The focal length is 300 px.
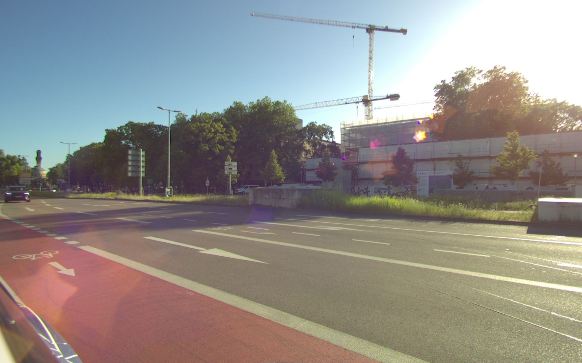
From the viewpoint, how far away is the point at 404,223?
10.8 m

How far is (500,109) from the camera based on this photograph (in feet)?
172

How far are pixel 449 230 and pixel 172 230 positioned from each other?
28.9 feet

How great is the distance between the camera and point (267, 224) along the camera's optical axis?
37.0 feet

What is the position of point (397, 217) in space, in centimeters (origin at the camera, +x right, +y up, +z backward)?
(454, -149, -1239)

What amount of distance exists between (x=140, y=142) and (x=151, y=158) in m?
5.58

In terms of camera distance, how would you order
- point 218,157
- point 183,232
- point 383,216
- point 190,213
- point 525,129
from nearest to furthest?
point 183,232 < point 383,216 < point 190,213 < point 525,129 < point 218,157

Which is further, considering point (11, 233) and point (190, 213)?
point (190, 213)

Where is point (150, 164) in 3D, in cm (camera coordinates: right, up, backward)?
(-3505, 393, -7808)

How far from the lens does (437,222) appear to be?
10888 mm

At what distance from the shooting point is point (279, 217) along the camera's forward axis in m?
13.3

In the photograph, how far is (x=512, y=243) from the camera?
6864mm

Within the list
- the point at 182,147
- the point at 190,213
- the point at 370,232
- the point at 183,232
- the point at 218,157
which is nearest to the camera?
the point at 370,232

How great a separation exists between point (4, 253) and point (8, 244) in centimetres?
115

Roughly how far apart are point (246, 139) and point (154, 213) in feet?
206

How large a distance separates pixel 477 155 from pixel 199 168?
54.2 meters

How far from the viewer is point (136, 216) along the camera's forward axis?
15058mm

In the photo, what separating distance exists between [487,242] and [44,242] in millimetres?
11317

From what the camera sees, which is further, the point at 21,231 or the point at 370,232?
the point at 21,231

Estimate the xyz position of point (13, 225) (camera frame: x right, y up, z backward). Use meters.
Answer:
(-10.82, -1.75, -11.98)

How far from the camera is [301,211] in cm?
1580

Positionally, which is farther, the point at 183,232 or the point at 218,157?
the point at 218,157

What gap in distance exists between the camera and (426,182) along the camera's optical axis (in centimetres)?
4538
